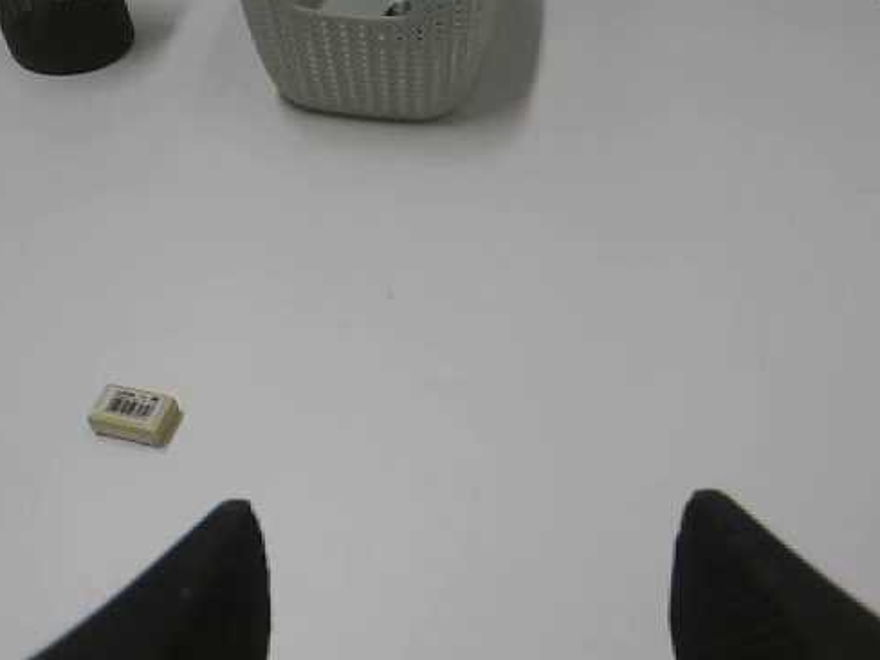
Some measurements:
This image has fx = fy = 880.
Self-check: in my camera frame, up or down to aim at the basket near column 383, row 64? up
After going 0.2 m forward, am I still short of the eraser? Yes
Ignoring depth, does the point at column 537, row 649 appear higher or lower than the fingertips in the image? Lower
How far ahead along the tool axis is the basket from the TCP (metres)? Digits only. 0.429
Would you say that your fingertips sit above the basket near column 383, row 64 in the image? No
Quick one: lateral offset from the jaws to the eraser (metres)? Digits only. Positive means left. +0.146
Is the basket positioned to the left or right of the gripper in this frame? left
